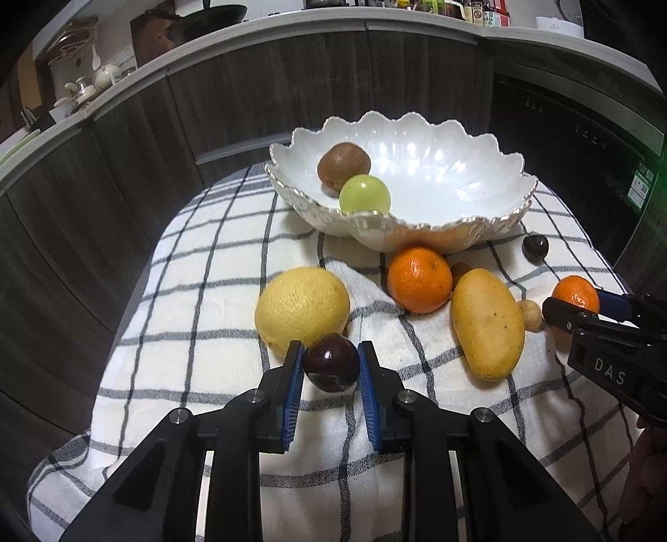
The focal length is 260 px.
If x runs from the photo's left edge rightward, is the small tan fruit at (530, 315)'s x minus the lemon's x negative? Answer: No
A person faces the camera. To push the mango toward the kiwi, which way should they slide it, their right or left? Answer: Right
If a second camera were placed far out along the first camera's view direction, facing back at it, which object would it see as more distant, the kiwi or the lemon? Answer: The lemon
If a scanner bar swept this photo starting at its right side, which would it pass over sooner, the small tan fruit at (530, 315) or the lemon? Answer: The small tan fruit
